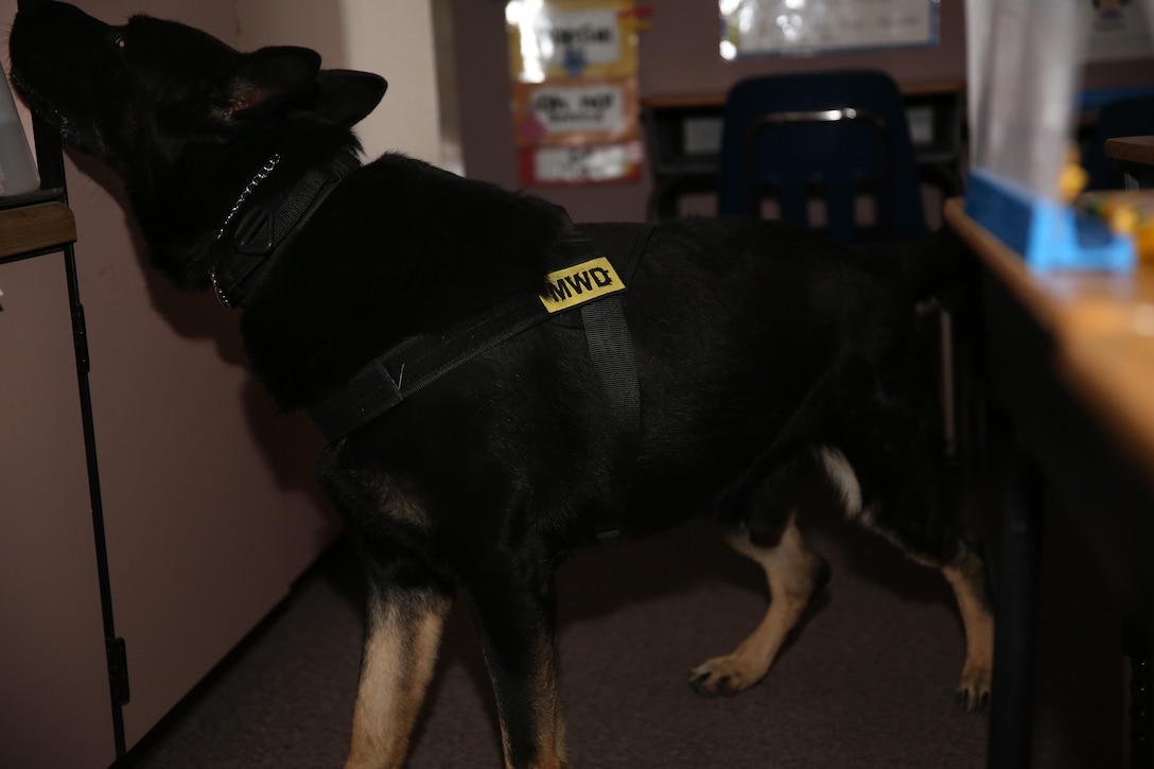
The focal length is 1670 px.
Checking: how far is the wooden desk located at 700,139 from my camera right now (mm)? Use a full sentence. The wooden desk located at 700,139 has a depth from the camera of 3569mm.
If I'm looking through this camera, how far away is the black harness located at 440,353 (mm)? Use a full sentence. The black harness located at 440,353 sits 1799mm from the camera.
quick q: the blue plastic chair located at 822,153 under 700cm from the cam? yep
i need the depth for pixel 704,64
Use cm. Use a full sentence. Seen from the camera, pixel 704,64 lies at a depth of 362.5cm.
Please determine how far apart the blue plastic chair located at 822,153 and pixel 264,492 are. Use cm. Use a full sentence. Measured point to point, the blue plastic chair located at 822,153 and pixel 264,492 are 119.2cm apart.
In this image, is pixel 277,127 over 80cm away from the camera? yep
